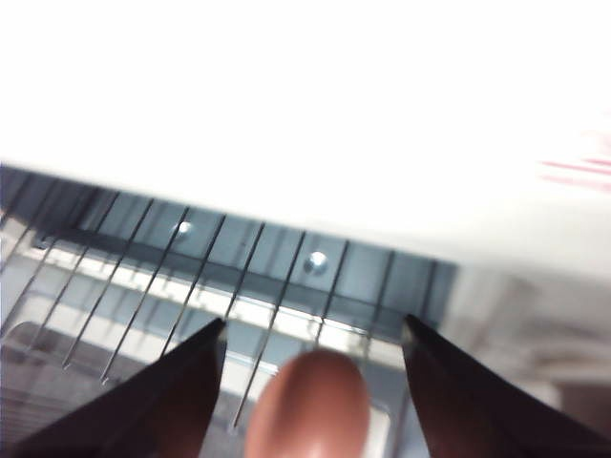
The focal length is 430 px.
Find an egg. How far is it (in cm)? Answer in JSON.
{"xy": [293, 403], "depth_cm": 10.5}
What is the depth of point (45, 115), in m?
0.105
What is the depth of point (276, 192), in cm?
8.2
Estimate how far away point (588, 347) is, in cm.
9.4
